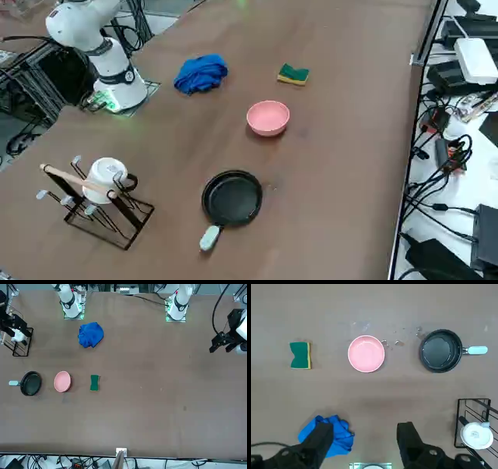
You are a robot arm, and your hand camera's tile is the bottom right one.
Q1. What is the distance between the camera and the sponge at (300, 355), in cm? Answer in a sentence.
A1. It's 58.6 cm away.

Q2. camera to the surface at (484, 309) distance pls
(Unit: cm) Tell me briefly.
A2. Around 56.3 cm.

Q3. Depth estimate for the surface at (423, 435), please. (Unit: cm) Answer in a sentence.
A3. The depth is 66.3 cm.

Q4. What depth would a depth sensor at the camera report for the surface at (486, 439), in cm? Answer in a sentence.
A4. Its depth is about 50.5 cm.

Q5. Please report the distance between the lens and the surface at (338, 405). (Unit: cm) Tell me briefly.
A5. 64.4 cm or so.

